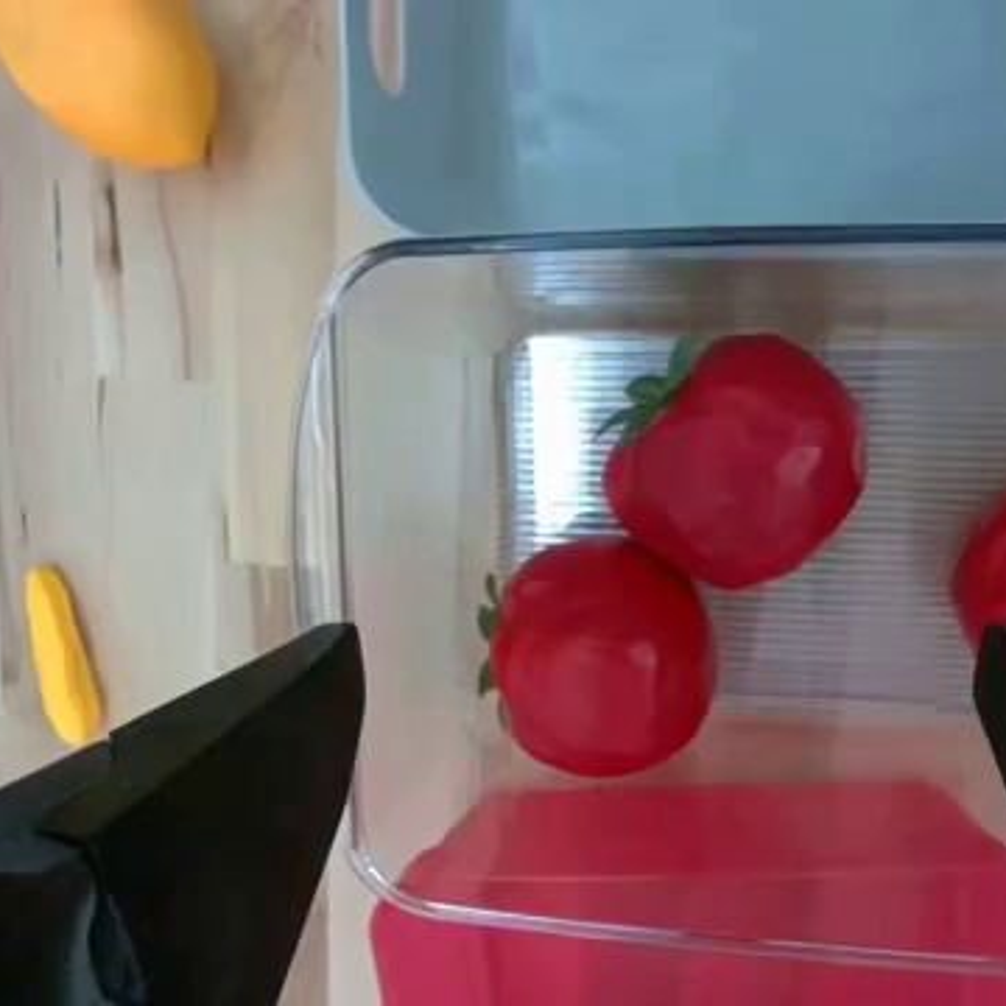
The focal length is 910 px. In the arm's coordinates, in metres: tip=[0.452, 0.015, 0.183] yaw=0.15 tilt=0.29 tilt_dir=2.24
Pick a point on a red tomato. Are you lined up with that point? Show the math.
Red tomato: pixel (736, 459)
Going straight down, the gripper lands at: (701, 541)
Gap right in the image ≈ 0.008 m
Gap up in the image ≈ 0.021 m
Image right, in the arm's axes = (cos(yaw), sin(yaw)) = (cos(0.15), sin(0.15)) = (0.989, 0.149)
Image up, in the arm's axes = (-sin(yaw), cos(yaw)) = (-0.149, 0.989)
Move = gap right × image right + gap up × image up = 0.008 × (0.989, 0.149) + 0.021 × (-0.149, 0.989) = (0.005, 0.022) m
Goal = tip + move = (0.452, 0.015) + (0.005, 0.022) = (0.457, 0.037) m
Distance to move = √(0.005² + 0.022²) = 0.023 m
Lined up (within 0.02 m)? 0.023 ≥ 0.02, so no
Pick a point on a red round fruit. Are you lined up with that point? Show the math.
Red round fruit: pixel (599, 641)
Going straight down, the gripper lands at: (701, 541)
Gap right in the image ≈ -0.026 m
Gap up in the image ≈ -0.025 m
Image right, in the arm's axes = (cos(yaw), sin(yaw)) = (cos(0.15), sin(0.15)) = (0.989, 0.149)
Image up, in the arm's axes = (-sin(yaw), cos(yaw)) = (-0.149, 0.989)
Move = gap right × image right + gap up × image up = -0.026 × (0.989, 0.149) + (-0.025) × (-0.149, 0.989) = (-0.022, -0.029) m
Goal = tip + move = (0.452, 0.015) + (-0.022, -0.029) = (0.430, -0.014) m
Distance to move = √((-0.022)² + (-0.029)²) = 0.036 m
Lined up (within 0.02 m)? 0.036 ≥ 0.02, so no
